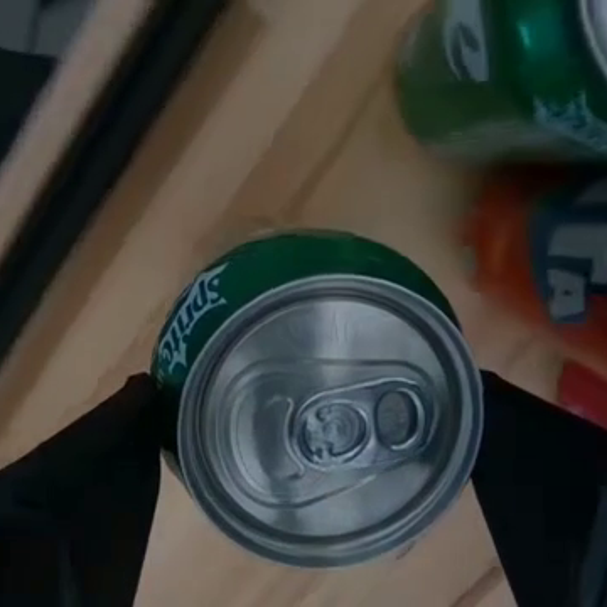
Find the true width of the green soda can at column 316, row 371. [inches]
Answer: Roughly 2.1 inches.
